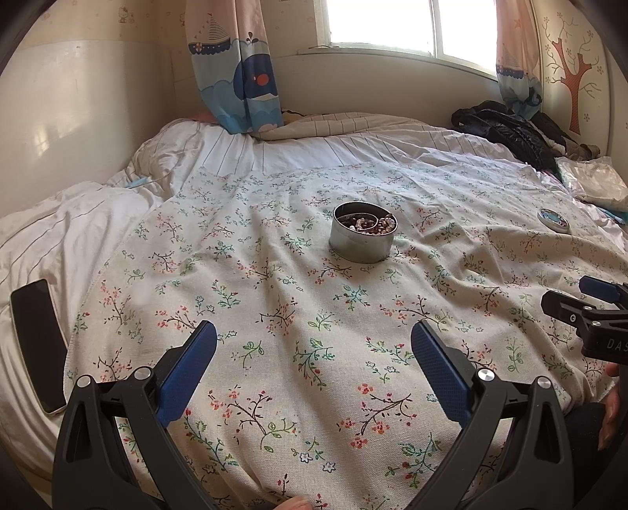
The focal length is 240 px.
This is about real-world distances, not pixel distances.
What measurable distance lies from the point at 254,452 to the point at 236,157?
79.5 cm

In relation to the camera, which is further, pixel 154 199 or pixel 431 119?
pixel 431 119

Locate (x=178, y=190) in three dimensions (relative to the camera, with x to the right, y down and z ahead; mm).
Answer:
(-336, -163, 529)

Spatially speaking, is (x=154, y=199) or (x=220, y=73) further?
(x=220, y=73)

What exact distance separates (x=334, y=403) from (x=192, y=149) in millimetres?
769

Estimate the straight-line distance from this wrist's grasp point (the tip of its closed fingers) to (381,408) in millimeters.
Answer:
95

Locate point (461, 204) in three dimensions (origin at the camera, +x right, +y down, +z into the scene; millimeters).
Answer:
(310, -106, 426)

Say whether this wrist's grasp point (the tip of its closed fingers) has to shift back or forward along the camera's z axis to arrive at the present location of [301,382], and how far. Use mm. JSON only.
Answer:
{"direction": "forward", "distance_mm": 57}

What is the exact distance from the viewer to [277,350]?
0.229 meters

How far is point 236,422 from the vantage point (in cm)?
15.2

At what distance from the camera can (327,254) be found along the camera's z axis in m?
0.350

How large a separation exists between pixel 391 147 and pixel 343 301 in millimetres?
682

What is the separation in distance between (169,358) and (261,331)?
0.585ft

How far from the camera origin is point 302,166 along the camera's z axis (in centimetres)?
68.8

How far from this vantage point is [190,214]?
46.3cm

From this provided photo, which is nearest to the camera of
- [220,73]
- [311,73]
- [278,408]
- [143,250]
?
[278,408]

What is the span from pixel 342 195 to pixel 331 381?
385 millimetres

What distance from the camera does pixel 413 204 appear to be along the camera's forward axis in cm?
41.8

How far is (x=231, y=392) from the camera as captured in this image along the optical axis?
0.183 meters

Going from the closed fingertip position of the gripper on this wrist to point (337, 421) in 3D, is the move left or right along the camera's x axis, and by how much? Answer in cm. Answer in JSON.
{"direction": "right", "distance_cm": 1.9}

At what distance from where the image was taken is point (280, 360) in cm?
21.8

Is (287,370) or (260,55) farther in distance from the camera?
(260,55)

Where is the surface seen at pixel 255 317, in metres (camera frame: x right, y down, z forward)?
(-0.065, 0.071, 0.268)

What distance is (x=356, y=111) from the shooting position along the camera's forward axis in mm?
1027

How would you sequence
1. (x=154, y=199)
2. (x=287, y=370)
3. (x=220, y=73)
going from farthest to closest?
(x=220, y=73), (x=154, y=199), (x=287, y=370)

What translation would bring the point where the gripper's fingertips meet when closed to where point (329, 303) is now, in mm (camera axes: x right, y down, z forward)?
(21, 20, 145)

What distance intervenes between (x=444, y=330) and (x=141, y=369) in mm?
260
